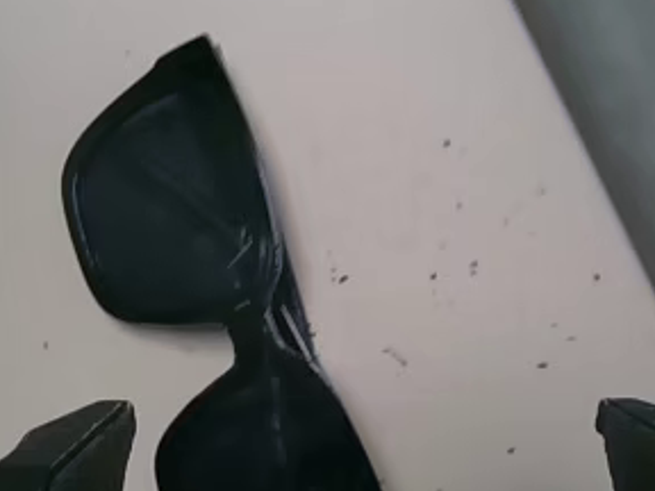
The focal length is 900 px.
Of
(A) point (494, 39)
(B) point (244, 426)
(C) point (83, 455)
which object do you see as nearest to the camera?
(C) point (83, 455)

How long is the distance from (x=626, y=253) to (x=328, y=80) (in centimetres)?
8.8

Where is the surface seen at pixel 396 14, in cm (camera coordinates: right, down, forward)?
(1.8, -5.8, 24.0)

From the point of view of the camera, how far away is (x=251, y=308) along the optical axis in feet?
0.68

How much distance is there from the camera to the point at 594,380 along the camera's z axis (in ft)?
0.75

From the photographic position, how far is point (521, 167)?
9.30 inches

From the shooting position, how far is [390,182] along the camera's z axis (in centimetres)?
23.1

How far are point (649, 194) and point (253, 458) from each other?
11.6 cm

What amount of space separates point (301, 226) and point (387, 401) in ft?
0.16

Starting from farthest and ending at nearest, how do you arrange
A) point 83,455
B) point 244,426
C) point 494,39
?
point 494,39
point 244,426
point 83,455

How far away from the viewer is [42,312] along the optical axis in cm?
21.5

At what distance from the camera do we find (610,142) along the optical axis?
0.23 m

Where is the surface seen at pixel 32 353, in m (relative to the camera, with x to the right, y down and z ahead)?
(-0.071, 0.026, 0.213)

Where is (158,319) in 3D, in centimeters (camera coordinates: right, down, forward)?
(-4.0, 1.8, 21.2)

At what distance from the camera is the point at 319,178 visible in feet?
0.75

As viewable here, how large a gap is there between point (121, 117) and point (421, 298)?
0.09 m

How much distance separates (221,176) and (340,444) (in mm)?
68

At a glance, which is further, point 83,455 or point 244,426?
point 244,426

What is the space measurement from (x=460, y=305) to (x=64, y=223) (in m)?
0.10

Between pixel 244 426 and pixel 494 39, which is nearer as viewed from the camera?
pixel 244 426

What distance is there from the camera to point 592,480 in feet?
0.73

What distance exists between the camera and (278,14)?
0.776 feet
